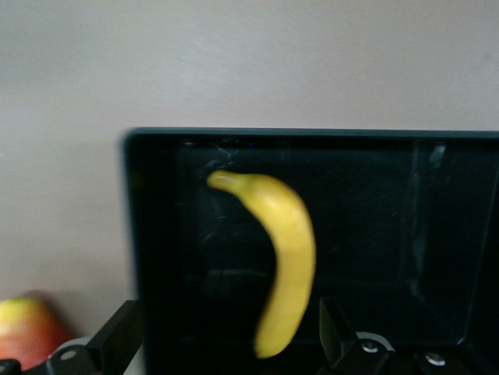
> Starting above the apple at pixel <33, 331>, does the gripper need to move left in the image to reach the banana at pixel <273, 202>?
No.
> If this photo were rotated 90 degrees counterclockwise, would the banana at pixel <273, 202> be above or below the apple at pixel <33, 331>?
Above.
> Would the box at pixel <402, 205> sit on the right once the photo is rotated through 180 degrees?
No.
